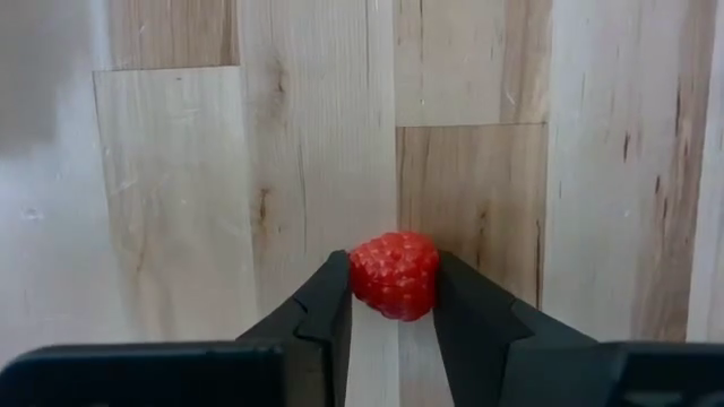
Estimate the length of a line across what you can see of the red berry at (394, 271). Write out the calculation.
Actual span ~ 2.3 cm
Opposite edges: (394, 232), (394, 319)
Span in the image = 319 - 232 = 87 px
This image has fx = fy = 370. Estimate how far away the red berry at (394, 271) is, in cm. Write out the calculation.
Depth = focal length * actual span / span in the image = 370 * 2.3 / 87 = 9.8 cm
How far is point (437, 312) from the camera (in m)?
0.09
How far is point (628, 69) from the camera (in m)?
0.10
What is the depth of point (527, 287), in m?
0.11
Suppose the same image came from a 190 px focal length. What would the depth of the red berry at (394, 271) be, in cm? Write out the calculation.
Depth = focal length * actual span / span in the image = 190 * 2.3 / 87 = 5.0 cm
